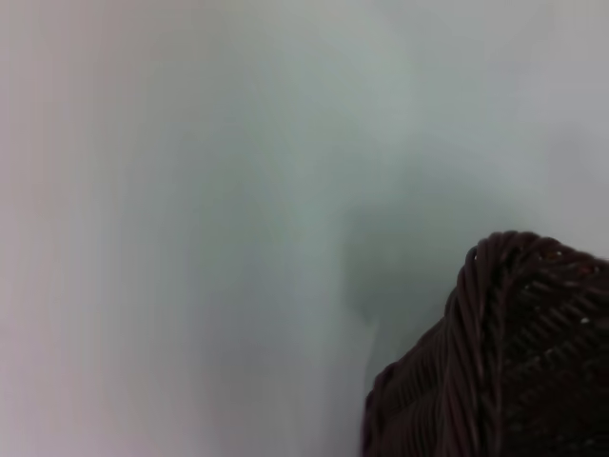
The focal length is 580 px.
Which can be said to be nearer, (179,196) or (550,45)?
(179,196)

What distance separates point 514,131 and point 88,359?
0.295 metres

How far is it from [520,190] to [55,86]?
0.277 m

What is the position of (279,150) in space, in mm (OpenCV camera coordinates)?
(-11, -45, 325)

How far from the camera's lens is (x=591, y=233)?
1.242 feet

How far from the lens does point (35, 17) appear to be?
1.011 ft

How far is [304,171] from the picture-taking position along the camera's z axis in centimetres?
32.5

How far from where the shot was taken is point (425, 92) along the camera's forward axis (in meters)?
0.373

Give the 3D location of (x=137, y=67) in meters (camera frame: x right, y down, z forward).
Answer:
(-0.087, -0.088, 0.315)

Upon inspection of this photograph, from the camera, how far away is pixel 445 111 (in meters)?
0.374

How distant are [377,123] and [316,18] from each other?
0.077 meters

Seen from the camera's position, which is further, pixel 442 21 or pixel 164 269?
pixel 442 21

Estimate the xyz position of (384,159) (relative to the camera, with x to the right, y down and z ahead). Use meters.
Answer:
(0.052, -0.043, 0.346)

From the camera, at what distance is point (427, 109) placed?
370mm

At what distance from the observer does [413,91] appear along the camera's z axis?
0.371 meters

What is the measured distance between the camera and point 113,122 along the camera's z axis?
299mm

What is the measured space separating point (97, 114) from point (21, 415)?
0.484 feet

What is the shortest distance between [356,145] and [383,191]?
0.032 metres

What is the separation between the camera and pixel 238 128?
0.321 m

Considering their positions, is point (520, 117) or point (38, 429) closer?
point (38, 429)

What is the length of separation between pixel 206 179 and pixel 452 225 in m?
0.147
